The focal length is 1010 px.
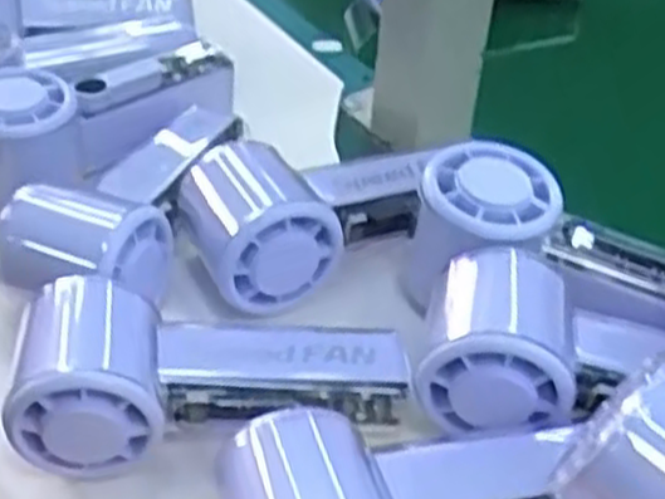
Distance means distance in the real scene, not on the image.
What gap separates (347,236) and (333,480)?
13.7cm

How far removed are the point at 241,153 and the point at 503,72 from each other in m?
0.31

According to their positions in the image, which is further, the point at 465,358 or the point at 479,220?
the point at 479,220

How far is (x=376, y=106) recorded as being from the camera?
0.56 m

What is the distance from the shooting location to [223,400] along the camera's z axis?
0.38 m

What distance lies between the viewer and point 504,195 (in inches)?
16.53

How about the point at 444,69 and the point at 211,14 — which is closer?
the point at 444,69

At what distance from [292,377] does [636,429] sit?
0.14m

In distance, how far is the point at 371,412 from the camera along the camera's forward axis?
0.39 meters

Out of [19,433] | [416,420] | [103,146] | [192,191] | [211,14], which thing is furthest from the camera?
[211,14]

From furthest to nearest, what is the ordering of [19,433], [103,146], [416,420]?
[103,146], [416,420], [19,433]

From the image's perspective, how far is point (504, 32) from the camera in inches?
28.00

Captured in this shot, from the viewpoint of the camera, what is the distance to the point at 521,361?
1.200 feet

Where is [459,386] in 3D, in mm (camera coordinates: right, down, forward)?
(47, 51, 376)

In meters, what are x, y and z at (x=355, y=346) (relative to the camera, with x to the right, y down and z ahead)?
(0.009, 0.038, 0.393)

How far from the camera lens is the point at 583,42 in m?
0.73

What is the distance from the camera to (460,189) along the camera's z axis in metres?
0.42

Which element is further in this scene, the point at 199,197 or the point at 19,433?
the point at 199,197

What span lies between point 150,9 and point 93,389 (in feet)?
1.05

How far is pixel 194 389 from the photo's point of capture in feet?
1.22

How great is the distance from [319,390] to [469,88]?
0.23m

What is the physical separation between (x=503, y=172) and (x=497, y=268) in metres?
0.05

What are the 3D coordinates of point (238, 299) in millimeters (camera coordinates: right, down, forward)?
(-41, 22, 433)
